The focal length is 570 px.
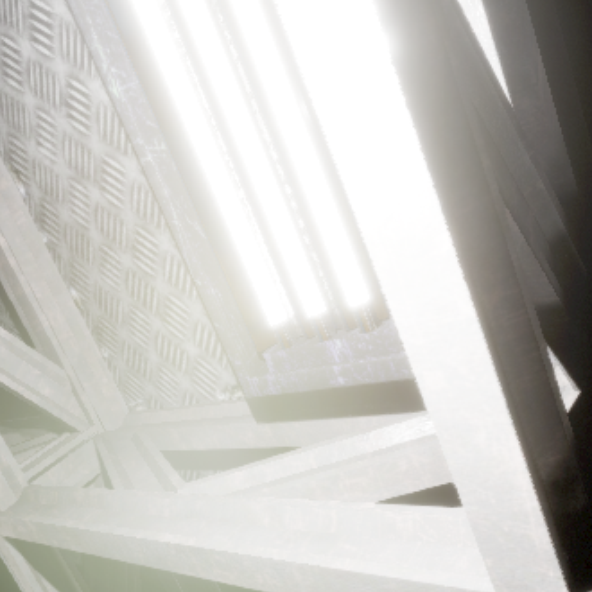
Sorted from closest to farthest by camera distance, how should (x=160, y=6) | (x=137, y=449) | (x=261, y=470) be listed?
(x=160, y=6) < (x=261, y=470) < (x=137, y=449)

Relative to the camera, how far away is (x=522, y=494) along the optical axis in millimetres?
786

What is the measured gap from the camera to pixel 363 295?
4.43ft

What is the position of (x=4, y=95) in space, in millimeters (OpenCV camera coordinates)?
(-1164, -791, 2240)

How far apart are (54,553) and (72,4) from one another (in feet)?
6.53

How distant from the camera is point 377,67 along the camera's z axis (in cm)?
69

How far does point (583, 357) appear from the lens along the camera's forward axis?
1.18m

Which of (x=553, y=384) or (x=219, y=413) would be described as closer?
(x=553, y=384)

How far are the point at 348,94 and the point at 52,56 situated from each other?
172 centimetres

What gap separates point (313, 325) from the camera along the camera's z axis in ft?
4.71

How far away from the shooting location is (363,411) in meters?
1.67

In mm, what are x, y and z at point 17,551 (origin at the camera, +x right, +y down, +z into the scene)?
(-1109, 1019, 2036)

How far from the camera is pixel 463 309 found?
737 mm

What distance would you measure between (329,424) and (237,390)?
0.56 metres

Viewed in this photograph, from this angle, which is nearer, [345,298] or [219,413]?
[345,298]

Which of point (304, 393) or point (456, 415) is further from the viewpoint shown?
point (304, 393)

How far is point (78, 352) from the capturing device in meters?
2.51

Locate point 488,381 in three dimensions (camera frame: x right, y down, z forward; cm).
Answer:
(23, 11, 75)

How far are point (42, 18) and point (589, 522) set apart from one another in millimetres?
2136

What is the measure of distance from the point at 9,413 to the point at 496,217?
3355mm

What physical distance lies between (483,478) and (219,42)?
1038 millimetres

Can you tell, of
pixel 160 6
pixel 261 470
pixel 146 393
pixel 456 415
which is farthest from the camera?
pixel 146 393

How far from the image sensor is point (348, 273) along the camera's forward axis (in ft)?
4.39
